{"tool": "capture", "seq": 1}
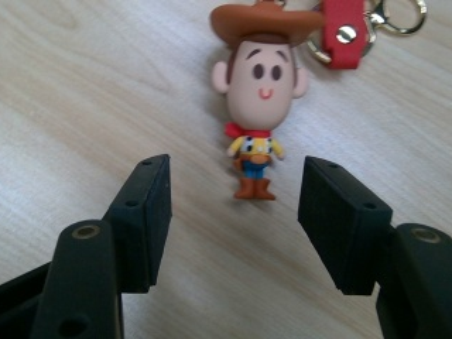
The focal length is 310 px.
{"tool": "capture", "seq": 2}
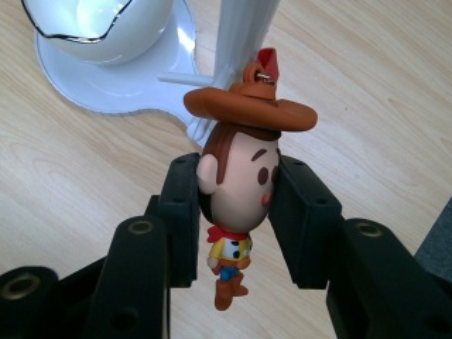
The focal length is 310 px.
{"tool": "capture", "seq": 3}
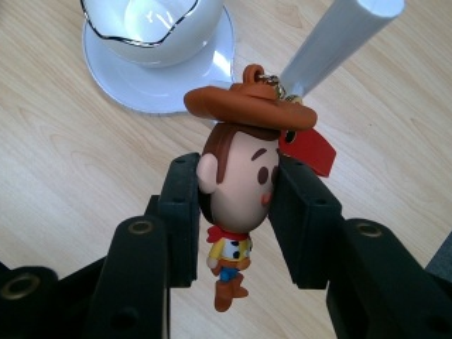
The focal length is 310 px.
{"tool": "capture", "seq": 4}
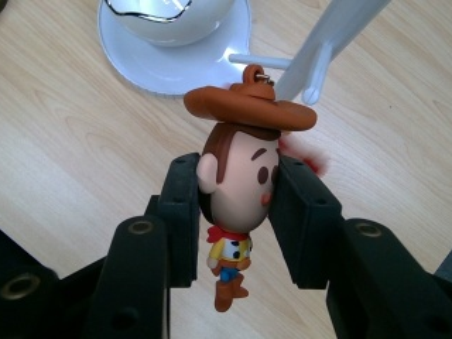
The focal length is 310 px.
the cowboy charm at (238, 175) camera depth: 3.6 inches.
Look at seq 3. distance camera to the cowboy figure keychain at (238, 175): 3.6 inches.
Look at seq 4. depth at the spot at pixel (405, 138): 14.3 inches.
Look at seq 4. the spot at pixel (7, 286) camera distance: 2.2 inches.
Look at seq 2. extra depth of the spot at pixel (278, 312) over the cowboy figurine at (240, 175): 9.6 inches.
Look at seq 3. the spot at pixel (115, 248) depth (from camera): 2.5 inches.
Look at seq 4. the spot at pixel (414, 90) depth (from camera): 14.5 inches.
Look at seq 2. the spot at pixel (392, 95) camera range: 14.2 inches.
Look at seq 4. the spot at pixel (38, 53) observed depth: 13.1 inches.
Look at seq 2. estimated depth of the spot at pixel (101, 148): 12.8 inches.
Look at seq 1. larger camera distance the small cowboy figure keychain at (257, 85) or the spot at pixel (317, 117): The spot at pixel (317, 117).
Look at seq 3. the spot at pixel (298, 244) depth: 3.2 inches.
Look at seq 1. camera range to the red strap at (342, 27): 5.0 inches.
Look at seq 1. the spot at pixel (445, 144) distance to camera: 5.4 inches.
